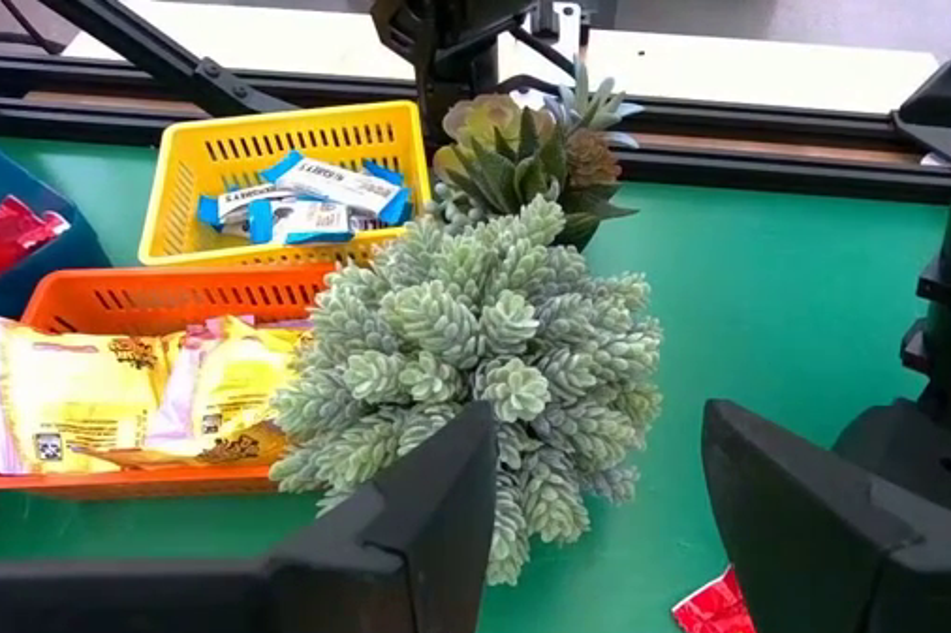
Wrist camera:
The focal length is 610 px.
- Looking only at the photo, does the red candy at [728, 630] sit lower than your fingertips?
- Yes
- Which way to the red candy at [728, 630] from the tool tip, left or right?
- Right
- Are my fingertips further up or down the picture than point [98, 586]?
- Up
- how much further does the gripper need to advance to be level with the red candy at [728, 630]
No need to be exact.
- 11 cm
